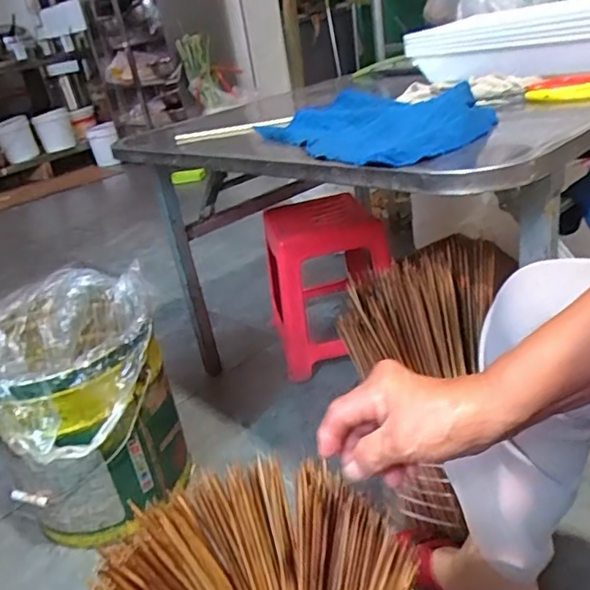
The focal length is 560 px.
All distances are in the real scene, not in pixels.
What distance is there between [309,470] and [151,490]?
18.92 inches

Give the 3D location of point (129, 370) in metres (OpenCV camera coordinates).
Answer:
(-0.233, 0.105, 0.781)

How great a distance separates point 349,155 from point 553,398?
14.10 inches

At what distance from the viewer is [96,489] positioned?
0.828m

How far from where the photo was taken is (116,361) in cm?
77.0

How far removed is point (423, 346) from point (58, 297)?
63.9 centimetres

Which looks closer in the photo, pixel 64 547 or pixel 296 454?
pixel 64 547

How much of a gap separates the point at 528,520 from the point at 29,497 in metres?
0.695

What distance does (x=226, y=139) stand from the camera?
2.986 feet

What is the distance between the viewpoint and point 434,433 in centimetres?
34.0

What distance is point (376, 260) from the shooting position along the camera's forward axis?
117.1 centimetres

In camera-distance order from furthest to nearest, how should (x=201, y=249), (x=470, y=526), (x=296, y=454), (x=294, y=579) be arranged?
(x=201, y=249), (x=296, y=454), (x=470, y=526), (x=294, y=579)

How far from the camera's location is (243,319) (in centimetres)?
144.6

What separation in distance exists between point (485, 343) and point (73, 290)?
0.687 metres

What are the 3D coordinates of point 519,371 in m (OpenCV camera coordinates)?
(0.138, 0.046, 0.345)

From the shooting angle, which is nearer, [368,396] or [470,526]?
[368,396]

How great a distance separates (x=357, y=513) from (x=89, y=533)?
0.583 m

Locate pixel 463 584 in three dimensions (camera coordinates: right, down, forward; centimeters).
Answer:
(19.1, 32.9, 64.4)

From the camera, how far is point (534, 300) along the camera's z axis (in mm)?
533

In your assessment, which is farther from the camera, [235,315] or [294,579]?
[235,315]

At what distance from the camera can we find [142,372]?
821mm

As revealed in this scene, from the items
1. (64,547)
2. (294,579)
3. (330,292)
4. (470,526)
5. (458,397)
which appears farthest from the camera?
(330,292)

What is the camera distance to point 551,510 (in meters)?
0.563
